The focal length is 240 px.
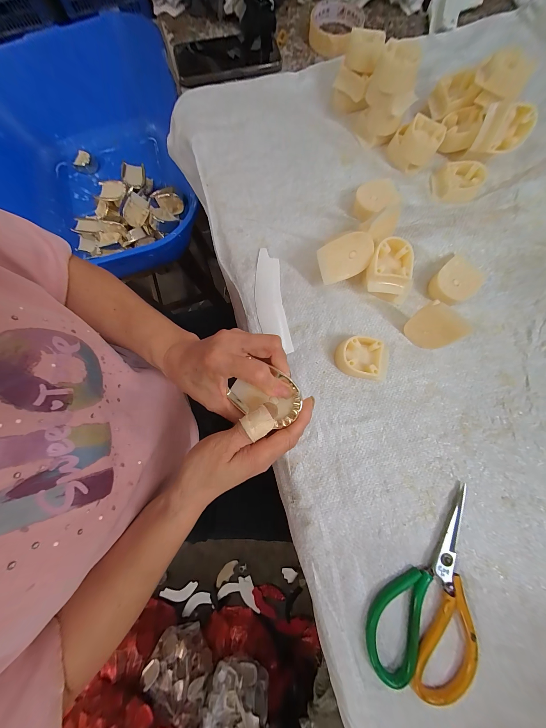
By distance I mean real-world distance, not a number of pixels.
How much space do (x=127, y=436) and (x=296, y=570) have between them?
953mm

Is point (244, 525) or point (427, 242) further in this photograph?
point (244, 525)

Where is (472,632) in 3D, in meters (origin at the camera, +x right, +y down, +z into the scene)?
(0.193, 0.261, 0.232)

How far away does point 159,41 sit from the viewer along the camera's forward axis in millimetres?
505

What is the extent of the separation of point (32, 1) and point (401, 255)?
1965 mm

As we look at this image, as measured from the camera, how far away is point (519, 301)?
0.31m

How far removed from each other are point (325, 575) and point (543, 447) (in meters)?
0.28

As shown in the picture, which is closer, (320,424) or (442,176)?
(320,424)

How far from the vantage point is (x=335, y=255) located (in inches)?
10.86

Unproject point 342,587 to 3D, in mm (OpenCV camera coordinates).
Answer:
(72, 233, 249)

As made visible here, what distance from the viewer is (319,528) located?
0.26 metres

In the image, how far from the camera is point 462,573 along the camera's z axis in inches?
9.83

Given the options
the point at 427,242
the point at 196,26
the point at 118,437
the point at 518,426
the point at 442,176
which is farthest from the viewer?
the point at 196,26

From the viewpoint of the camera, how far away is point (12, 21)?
1064mm

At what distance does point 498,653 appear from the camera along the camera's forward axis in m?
0.23

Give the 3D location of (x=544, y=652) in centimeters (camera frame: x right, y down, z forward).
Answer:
(26.7, 28.5, 23.6)

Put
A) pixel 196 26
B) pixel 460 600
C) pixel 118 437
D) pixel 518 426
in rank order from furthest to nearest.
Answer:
1. pixel 196 26
2. pixel 518 426
3. pixel 460 600
4. pixel 118 437

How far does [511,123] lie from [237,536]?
716 mm

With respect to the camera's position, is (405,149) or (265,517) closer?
(405,149)

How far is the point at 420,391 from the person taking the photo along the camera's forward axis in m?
0.29

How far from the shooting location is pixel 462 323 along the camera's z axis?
24.6cm

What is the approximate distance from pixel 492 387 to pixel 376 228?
0.24m

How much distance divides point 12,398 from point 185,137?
0.41m
